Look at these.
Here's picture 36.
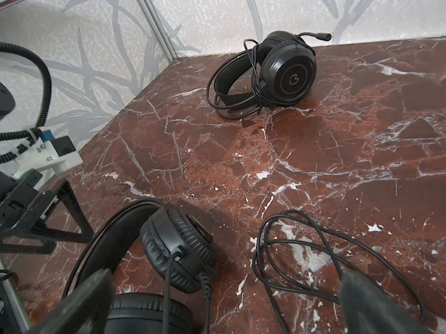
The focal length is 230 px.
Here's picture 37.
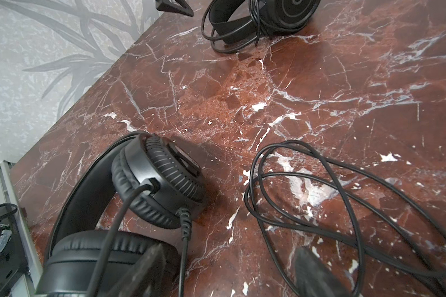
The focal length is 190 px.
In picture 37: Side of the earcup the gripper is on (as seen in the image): right
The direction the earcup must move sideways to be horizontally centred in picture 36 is right.
